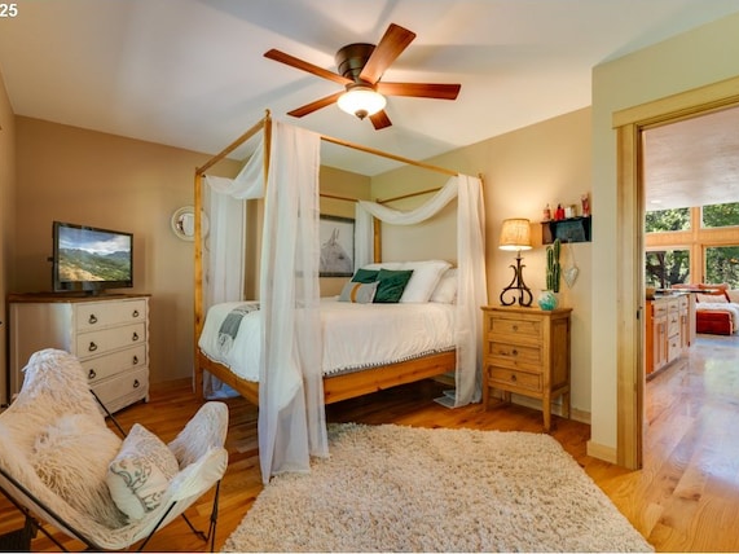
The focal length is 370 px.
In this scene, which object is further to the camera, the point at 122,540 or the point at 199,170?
the point at 199,170

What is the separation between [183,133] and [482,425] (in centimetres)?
362

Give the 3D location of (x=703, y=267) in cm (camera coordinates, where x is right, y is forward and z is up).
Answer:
(840, 918, 24)

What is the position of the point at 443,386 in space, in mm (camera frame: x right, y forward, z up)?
(762, 3781, -1129)

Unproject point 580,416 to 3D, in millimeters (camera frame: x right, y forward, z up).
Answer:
(1667, 2887, -1099)

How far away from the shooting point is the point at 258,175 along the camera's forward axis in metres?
2.74

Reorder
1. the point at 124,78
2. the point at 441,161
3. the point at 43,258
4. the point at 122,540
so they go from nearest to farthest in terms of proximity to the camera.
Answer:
1. the point at 122,540
2. the point at 124,78
3. the point at 43,258
4. the point at 441,161

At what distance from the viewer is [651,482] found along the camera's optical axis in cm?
202

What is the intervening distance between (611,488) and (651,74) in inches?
91.6

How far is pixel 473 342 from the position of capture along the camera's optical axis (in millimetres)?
3206

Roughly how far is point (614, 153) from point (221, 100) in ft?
8.89

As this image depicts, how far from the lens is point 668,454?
7.64 ft

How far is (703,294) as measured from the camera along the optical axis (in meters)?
8.11

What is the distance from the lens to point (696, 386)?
3.77 meters

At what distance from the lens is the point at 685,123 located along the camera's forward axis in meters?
2.98

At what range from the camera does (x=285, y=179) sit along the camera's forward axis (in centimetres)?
218

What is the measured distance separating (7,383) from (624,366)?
4.11 meters

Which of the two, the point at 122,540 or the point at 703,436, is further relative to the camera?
the point at 703,436

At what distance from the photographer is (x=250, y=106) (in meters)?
2.87

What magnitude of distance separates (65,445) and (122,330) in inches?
82.6

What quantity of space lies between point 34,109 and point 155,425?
267 centimetres

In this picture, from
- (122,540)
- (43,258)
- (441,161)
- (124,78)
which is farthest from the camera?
(441,161)
